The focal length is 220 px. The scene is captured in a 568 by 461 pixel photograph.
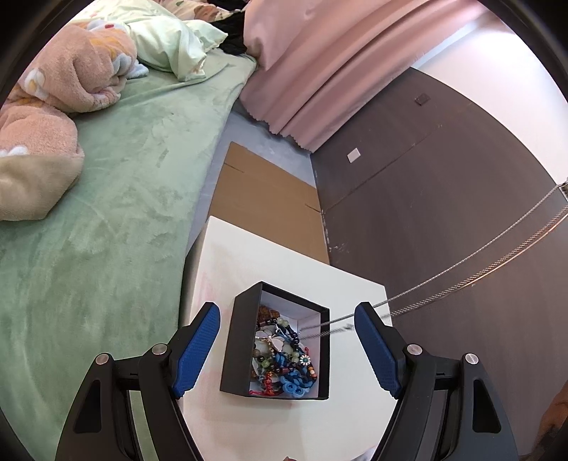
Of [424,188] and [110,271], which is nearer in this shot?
[110,271]

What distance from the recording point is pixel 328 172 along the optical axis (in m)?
1.469

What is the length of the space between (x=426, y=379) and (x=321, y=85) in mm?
1576

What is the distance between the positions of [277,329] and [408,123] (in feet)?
4.312

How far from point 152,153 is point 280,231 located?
2.700ft

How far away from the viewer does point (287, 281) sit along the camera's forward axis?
32.6cm

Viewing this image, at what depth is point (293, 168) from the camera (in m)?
1.467

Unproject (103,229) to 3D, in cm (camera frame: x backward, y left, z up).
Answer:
(-17.9, 20.3, 1.9)

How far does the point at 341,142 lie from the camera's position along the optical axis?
56.81 inches

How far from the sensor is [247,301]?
0.223 meters

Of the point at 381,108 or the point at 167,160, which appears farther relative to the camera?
the point at 381,108

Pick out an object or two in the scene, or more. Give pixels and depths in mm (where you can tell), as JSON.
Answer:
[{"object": "black box", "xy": [234, 355], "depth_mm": 195}, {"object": "silver chain", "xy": [464, 281]}]

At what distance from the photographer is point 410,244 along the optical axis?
2.705ft

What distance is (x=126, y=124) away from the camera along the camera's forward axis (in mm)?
251

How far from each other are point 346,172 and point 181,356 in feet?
4.629

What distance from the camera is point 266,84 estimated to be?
1163 mm

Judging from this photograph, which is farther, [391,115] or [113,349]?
[391,115]

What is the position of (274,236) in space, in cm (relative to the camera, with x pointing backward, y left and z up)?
(-102.5, 5.4, 4.8)
